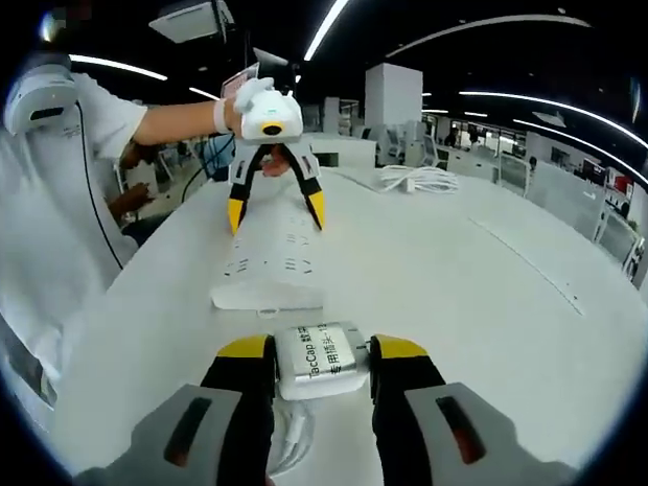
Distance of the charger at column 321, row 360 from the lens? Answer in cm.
8.7 centimeters
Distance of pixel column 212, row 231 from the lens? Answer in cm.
29.0 centimeters
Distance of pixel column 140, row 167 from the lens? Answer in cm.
234.1 centimeters
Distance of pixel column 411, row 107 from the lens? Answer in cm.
397.8 centimeters
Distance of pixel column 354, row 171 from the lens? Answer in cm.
63.6 centimeters
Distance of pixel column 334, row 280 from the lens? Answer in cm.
20.4 centimeters
